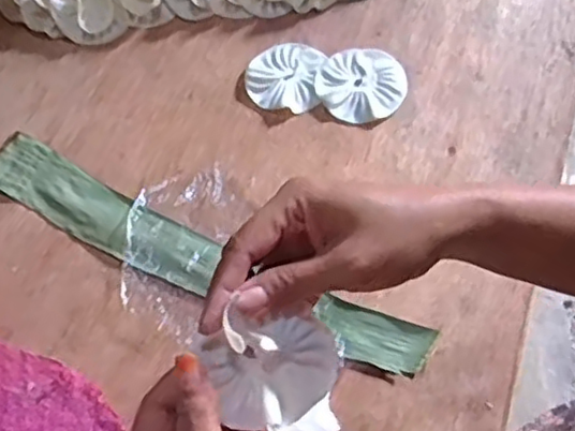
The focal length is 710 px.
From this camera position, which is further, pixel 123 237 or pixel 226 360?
pixel 123 237

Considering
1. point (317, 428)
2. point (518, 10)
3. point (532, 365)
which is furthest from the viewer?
point (532, 365)

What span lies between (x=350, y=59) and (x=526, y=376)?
940 mm

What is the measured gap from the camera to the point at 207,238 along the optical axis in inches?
23.72

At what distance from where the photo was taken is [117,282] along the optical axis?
23.15 inches

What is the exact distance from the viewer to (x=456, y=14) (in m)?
0.687

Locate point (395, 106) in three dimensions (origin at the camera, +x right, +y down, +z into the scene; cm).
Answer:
(9.8, -9.9, 64.3)

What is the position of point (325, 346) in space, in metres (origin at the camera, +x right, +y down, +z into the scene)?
(0.020, 0.068, 0.368)

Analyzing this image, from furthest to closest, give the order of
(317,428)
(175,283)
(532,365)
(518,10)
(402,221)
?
(532,365)
(518,10)
(175,283)
(317,428)
(402,221)

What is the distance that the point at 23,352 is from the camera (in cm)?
55.8

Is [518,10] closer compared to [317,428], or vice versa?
[317,428]

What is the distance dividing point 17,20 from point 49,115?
0.383 ft

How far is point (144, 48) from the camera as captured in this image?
699 mm

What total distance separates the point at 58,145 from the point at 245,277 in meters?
0.371

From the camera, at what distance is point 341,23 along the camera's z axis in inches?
27.21

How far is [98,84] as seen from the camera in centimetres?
68.6

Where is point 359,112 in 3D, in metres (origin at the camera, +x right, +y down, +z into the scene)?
(0.066, -0.094, 0.643)

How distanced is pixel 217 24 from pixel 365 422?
0.405 meters

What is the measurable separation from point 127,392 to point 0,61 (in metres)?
0.362

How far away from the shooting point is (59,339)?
567 mm

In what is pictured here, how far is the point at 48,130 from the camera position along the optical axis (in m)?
0.664

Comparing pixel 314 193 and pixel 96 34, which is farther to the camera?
pixel 96 34

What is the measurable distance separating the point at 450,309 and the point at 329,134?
0.192 m
